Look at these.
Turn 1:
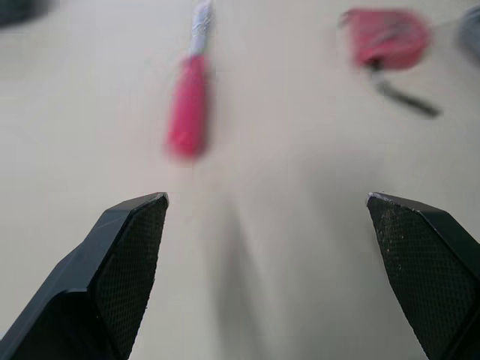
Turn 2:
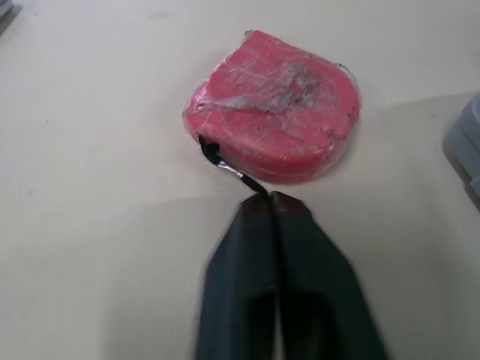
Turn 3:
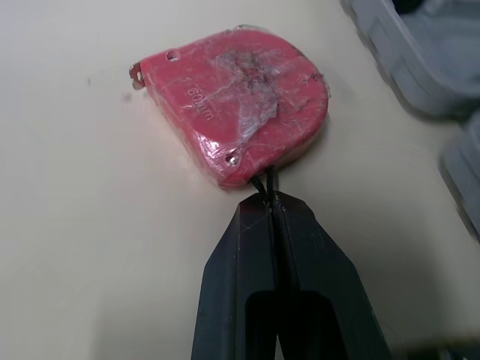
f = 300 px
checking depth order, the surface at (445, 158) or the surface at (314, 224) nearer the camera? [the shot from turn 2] surface at (314, 224)
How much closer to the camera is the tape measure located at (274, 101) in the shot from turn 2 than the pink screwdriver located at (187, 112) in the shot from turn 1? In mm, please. 87
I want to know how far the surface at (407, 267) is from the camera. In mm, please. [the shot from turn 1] 78
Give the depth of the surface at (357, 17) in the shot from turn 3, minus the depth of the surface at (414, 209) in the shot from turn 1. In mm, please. 68
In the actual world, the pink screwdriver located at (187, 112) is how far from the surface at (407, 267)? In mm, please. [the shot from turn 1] 152
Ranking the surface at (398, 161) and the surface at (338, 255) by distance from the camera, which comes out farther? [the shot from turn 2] surface at (398, 161)
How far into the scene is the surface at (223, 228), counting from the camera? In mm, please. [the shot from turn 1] 161
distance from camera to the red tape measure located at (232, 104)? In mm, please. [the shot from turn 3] 97
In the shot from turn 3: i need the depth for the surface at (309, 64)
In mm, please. 106
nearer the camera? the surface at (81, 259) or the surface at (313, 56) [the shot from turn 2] surface at (81, 259)
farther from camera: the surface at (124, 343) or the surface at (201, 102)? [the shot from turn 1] surface at (201, 102)
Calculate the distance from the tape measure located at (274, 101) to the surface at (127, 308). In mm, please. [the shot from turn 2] 80
